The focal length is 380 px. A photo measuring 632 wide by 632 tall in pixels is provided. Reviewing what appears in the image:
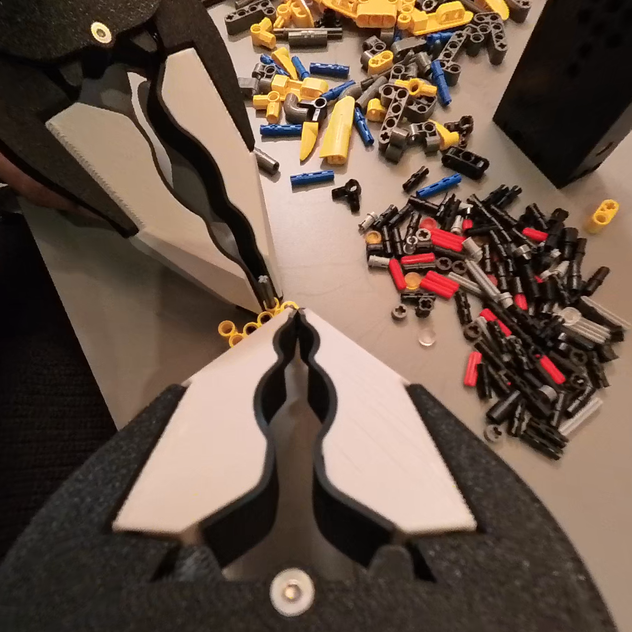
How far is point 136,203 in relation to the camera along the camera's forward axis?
0.14 m

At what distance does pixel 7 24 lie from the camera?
0.378ft

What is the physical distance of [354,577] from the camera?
142 mm

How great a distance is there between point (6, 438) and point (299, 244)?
0.16 m

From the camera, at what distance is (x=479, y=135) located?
0.733 ft

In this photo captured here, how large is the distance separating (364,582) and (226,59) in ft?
0.60

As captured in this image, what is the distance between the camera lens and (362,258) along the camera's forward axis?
198mm

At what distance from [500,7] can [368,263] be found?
186 millimetres

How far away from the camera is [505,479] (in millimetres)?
71

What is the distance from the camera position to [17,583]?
5.1 cm

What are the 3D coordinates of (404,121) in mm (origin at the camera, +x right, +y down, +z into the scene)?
(49, -108, 228)

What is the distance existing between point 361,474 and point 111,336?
0.531ft

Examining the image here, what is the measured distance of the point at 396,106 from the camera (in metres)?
0.22

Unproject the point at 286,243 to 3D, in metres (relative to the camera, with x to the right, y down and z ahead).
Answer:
(-0.016, -0.037, 0.203)

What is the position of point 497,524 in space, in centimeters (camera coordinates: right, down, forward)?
(3.1, 3.6, 6.3)

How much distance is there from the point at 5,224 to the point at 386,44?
0.818 ft

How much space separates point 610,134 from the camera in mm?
179

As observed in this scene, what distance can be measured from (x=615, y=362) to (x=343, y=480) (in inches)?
6.45
